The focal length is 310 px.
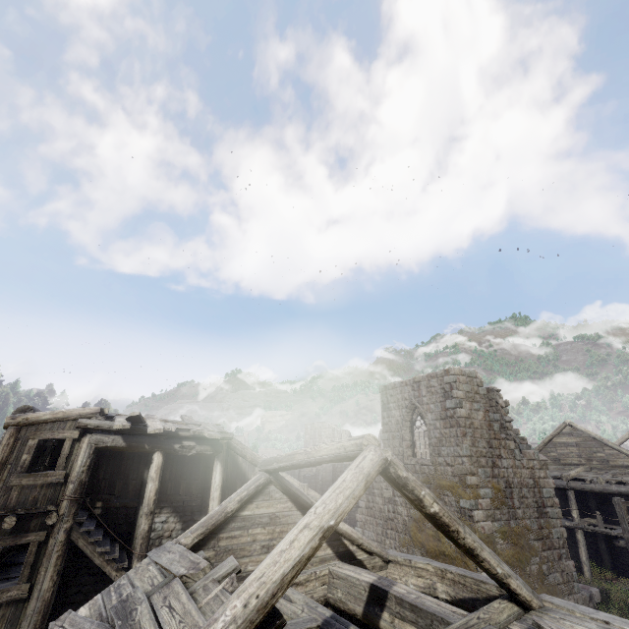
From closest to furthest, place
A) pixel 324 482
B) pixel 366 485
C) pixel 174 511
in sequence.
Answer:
pixel 366 485
pixel 174 511
pixel 324 482

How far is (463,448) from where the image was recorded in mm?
14211

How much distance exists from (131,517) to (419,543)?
1301 centimetres

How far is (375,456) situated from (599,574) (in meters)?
24.2

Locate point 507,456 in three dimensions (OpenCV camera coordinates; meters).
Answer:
(9.35, 6.88, 15.23)

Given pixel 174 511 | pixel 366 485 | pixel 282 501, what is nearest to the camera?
pixel 366 485

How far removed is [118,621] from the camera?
460cm

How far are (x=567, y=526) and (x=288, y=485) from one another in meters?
21.3

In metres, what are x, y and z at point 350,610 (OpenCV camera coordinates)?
(0.90, 7.43, 7.89)

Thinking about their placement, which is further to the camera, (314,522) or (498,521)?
(498,521)

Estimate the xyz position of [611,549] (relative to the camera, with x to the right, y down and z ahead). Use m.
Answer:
(18.46, 14.62, 19.53)

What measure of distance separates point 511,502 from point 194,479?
1425 centimetres

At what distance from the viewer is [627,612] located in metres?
13.3

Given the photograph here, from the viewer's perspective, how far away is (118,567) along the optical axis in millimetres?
9742

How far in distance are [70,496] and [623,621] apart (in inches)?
552

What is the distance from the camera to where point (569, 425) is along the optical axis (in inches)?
912

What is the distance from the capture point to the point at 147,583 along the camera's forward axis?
5734 mm

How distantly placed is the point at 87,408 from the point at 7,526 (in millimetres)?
3498

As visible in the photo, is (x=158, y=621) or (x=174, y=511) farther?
(x=174, y=511)

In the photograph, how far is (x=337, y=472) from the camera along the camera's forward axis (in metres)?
39.0

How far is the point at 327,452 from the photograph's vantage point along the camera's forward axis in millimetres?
6684

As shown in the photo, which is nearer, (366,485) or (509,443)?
(366,485)

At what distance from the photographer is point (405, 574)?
9.55 metres
